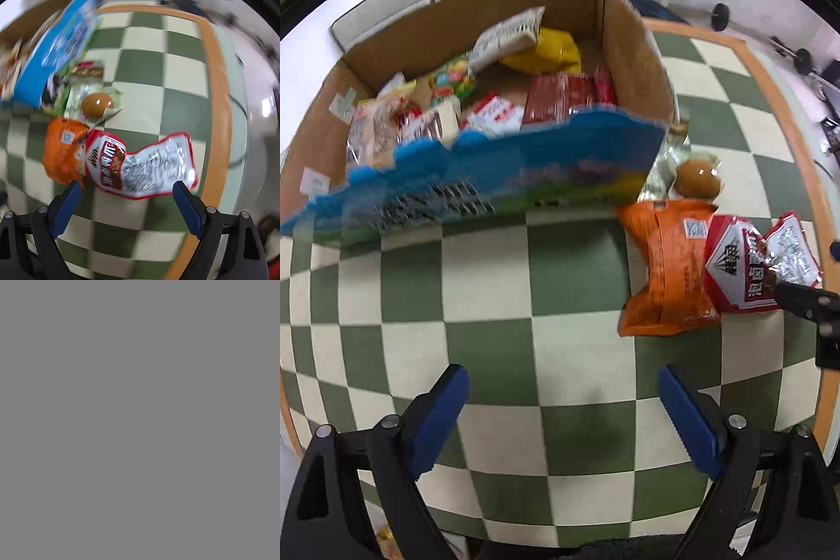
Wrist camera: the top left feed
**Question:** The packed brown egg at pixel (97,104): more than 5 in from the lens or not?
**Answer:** yep

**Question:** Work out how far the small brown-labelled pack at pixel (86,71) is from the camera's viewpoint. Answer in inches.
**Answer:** The depth is 7.0 in.

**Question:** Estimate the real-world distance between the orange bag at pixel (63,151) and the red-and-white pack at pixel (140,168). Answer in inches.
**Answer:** It's about 4.1 in.

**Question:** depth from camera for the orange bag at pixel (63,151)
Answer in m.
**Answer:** It's about 0.154 m away.

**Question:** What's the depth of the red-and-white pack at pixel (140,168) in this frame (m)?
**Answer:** It's roughly 0.159 m from the lens.

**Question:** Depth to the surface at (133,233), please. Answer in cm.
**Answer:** I'd estimate 16.3 cm.

